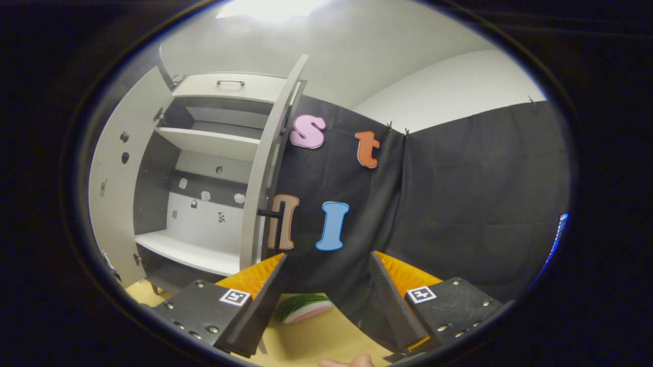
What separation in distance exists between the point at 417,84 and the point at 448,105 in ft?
1.501

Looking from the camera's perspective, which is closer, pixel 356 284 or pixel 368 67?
pixel 356 284

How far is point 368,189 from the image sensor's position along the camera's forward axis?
0.882m

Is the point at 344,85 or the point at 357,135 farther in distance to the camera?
the point at 344,85

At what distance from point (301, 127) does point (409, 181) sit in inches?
26.85

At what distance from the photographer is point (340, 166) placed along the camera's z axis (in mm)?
844

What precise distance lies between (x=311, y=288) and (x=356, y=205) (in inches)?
24.28

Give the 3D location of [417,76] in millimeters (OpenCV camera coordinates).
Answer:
(798, -1114, 956)

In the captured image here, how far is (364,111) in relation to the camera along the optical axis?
1.553 meters

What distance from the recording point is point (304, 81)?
477 millimetres

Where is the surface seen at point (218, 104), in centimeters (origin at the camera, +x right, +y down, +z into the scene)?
(-37.1, -32.0, 39.2)

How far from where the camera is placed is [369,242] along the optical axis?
2.766 feet

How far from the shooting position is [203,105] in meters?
0.378

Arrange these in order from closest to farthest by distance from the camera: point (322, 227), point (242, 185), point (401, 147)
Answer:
point (242, 185) < point (322, 227) < point (401, 147)

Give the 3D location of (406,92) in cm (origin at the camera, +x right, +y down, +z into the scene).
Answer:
(68.6, -93.7, 106.1)

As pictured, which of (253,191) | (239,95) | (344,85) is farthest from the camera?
(344,85)

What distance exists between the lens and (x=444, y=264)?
0.512 metres

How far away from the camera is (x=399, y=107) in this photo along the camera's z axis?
111.5 centimetres

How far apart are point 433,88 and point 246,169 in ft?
4.579

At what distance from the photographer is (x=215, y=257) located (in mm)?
508

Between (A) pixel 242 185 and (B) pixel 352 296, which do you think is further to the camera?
(B) pixel 352 296

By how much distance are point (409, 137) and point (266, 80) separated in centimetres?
89.3

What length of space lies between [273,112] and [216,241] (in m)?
0.684
